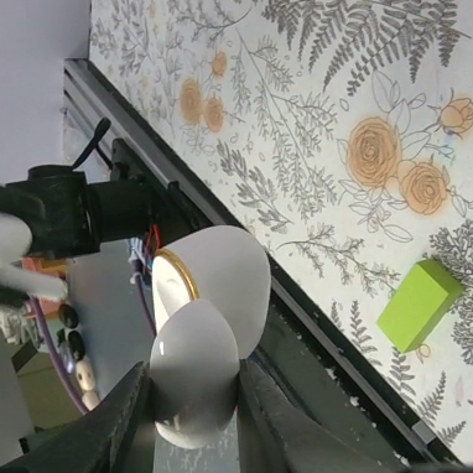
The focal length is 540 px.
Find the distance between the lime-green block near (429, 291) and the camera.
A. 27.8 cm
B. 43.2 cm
A
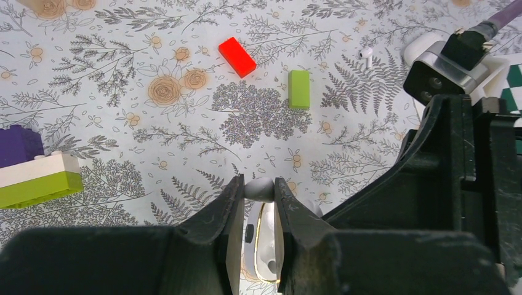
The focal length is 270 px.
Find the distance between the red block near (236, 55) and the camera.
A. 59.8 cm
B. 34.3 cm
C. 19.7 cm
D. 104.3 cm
B
